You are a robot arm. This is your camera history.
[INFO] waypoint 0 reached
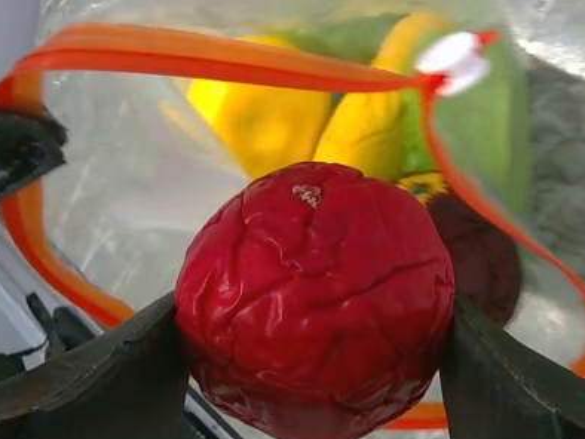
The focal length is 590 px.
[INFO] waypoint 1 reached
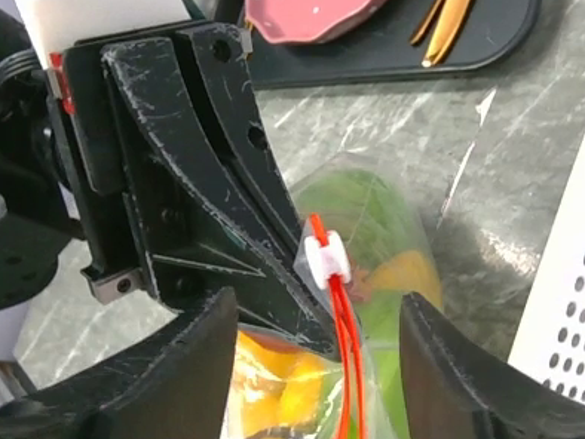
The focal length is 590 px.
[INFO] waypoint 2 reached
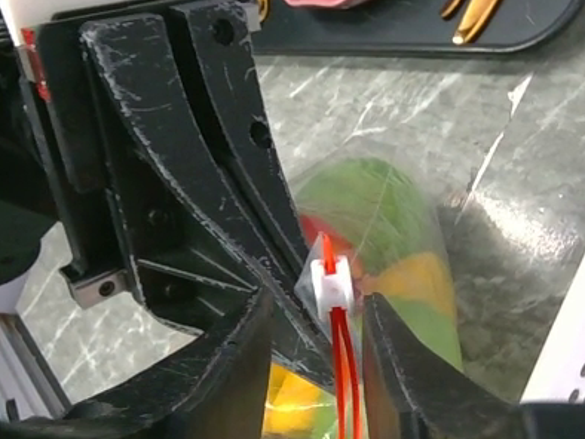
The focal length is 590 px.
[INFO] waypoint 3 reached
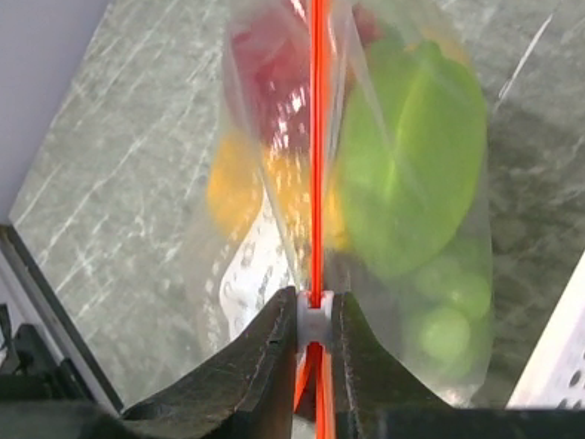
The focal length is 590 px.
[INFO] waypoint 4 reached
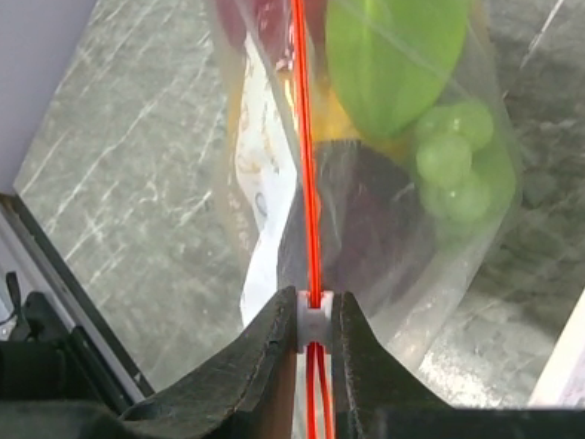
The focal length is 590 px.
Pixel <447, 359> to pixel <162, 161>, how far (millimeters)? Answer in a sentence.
The vector from pixel <447, 359> to pixel <162, 161> has a length of 316 mm.
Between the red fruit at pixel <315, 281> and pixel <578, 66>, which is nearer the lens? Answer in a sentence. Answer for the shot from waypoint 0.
Checking pixel <578, 66> against the red fruit at pixel <315, 281>, the one with less depth is the red fruit at pixel <315, 281>.
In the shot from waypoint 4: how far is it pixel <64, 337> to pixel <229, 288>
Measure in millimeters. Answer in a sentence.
The Euclidean distance from pixel <64, 337> to pixel <229, 288> measures 208 mm.
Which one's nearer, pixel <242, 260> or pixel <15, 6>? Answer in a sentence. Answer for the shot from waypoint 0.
Looking at pixel <242, 260> and pixel <15, 6>, the camera sits closer to pixel <242, 260>.
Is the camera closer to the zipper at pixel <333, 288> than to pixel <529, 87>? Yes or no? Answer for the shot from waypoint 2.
yes
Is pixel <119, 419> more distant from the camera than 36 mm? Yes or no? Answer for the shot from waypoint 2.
yes
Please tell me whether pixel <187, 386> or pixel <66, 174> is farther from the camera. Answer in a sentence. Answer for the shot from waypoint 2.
Comparing how far pixel <187, 386> and pixel <66, 174> are from the camera, the farther is pixel <66, 174>.
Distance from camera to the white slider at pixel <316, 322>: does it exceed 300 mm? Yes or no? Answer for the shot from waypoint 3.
no
